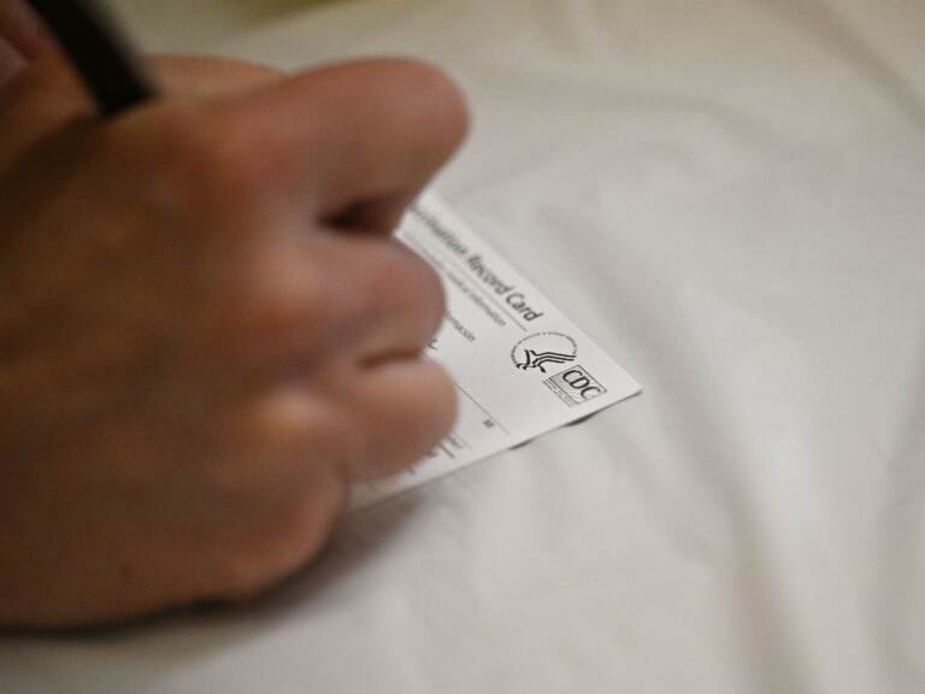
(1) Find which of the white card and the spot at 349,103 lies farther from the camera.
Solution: The white card is further.
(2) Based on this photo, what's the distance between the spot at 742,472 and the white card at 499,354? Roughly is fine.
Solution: Roughly 5cm.
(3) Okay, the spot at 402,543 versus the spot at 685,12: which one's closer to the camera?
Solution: The spot at 402,543, I think.
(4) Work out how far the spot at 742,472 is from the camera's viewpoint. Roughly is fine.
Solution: That's 29cm.
